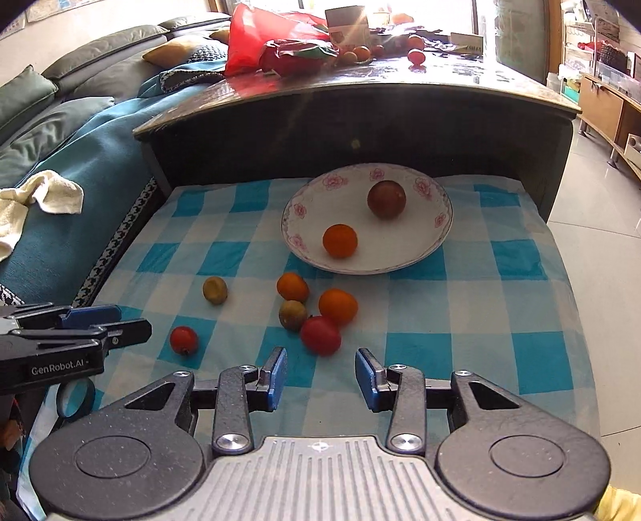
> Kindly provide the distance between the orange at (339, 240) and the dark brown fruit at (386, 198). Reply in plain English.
The dark brown fruit at (386, 198) lies at a distance from the orange at (339, 240) of about 7.2 cm.
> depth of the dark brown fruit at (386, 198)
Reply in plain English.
The dark brown fruit at (386, 198) sits 30.1 cm from the camera.
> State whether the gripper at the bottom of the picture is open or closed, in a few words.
The gripper is open.
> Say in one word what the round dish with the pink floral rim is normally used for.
serving
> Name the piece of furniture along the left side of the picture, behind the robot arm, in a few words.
a blue and grey sofa
